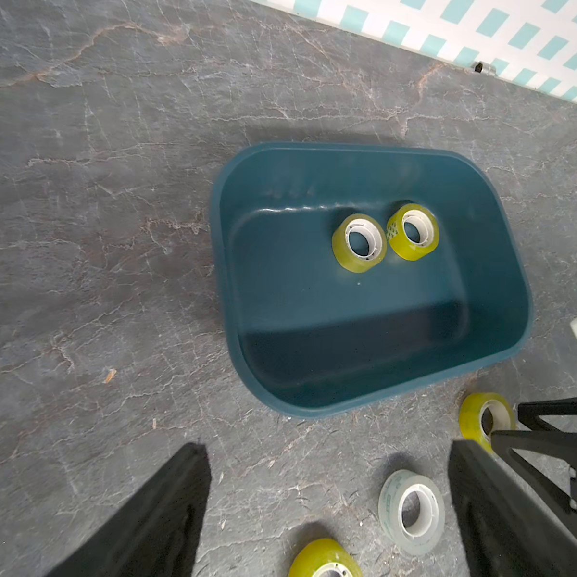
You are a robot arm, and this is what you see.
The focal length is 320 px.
(1) Hey, is the hand aimed at the yellow-tinted tape roll near 414,213 to within about 4cm?
A. No
B. Yes
Solution: A
(2) How far do I shift left or right to line up with the teal storage box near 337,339?
Solution: 1cm right
(3) Please say whether the yellow tape roll near 481,401 lies to the right of the robot's hand.
A. Yes
B. No
Solution: A
